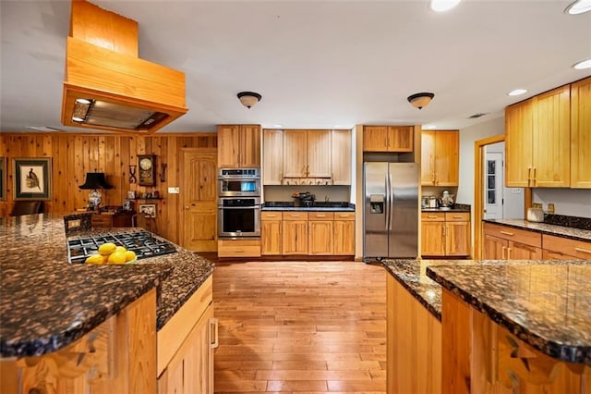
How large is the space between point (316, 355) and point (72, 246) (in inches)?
71.3

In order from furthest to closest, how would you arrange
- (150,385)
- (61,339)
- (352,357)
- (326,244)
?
(326,244) → (352,357) → (150,385) → (61,339)

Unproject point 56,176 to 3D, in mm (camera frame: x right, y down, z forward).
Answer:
(-4587, -399, 5211)

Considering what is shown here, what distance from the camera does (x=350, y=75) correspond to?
2.53 m

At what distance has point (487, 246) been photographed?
3.29m

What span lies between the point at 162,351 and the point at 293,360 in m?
1.40

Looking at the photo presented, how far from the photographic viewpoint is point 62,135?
5.15 m

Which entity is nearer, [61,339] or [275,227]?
[61,339]

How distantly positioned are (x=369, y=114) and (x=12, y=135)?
256 inches

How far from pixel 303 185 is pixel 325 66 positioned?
289cm

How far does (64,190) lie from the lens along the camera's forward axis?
5.24 metres

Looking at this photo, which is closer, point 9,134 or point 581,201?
point 581,201

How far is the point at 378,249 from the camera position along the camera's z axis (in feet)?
14.6

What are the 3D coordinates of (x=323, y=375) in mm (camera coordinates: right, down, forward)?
(191, 1204, 1837)

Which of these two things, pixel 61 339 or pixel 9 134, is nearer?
pixel 61 339

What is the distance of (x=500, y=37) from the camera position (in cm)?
189

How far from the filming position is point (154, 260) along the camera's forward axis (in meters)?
1.50

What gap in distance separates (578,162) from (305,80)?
270cm

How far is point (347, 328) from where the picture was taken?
2412 mm

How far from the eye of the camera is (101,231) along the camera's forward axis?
231 cm

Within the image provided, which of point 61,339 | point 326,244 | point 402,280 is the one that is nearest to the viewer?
point 61,339

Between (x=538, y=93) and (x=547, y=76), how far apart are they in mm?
511

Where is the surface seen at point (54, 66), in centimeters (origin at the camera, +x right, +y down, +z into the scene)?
(-208, -113, 235)
